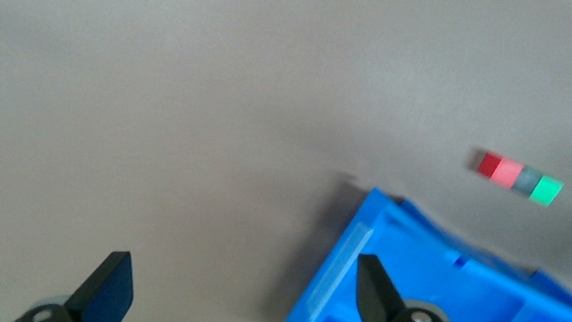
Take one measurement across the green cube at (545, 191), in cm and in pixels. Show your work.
Real size ~ 4.1 cm
Edge pixels: (537, 203), (555, 178)
Size in pixels = sqrt((555 - 537)**2 + (203 - 178)**2) = 31 px
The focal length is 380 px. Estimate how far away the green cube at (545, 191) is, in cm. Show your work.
Distance from the camera = focal length * real size / size in pixels = 380 * 4.1 / 31 = 50.3 cm
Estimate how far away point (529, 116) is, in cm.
54.5
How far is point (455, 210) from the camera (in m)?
0.571
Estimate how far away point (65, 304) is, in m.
0.116
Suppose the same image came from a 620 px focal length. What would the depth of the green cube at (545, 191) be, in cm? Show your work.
Distance from the camera = focal length * real size / size in pixels = 620 * 4.1 / 31 = 82.0 cm
